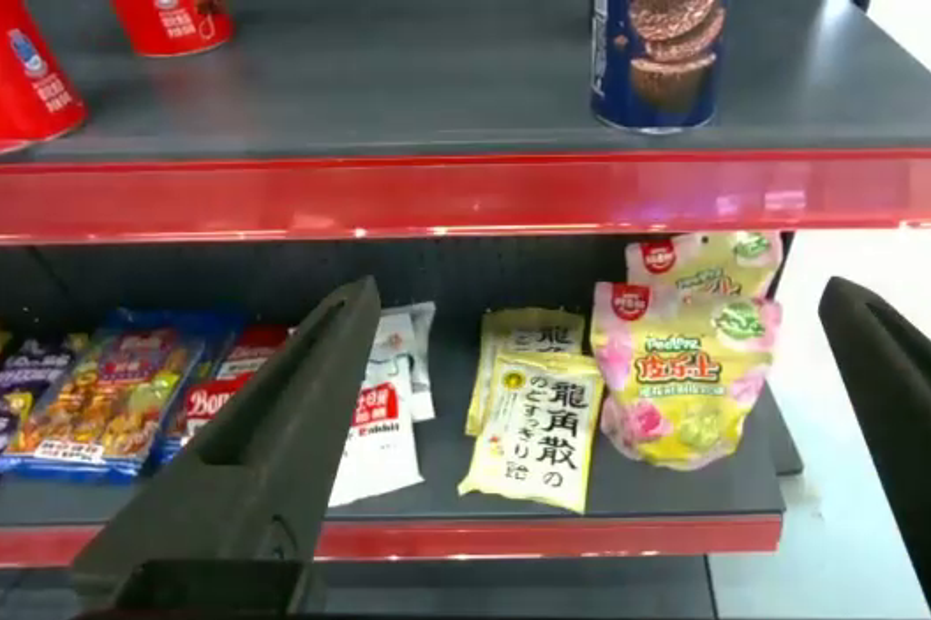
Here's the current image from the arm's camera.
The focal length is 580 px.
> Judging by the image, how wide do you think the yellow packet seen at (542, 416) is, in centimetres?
11.7 cm
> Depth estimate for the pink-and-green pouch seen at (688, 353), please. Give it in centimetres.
54.7 cm
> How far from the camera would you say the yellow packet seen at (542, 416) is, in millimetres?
649 mm
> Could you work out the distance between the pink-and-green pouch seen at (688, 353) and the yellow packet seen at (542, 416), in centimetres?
18.9 cm
